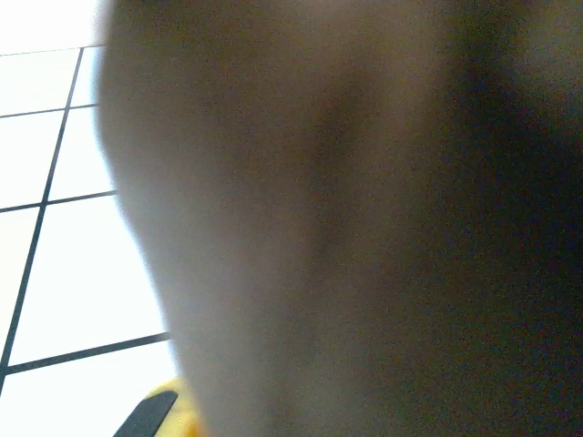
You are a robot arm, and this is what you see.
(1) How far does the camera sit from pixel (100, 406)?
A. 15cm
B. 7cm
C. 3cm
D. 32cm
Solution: A. 15cm
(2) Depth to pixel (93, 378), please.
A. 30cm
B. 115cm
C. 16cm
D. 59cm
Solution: C. 16cm
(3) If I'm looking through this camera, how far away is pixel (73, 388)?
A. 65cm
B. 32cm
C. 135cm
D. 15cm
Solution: D. 15cm
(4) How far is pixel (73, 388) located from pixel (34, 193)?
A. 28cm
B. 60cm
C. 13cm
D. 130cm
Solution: C. 13cm
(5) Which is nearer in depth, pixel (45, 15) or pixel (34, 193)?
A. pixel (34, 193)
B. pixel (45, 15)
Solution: A. pixel (34, 193)
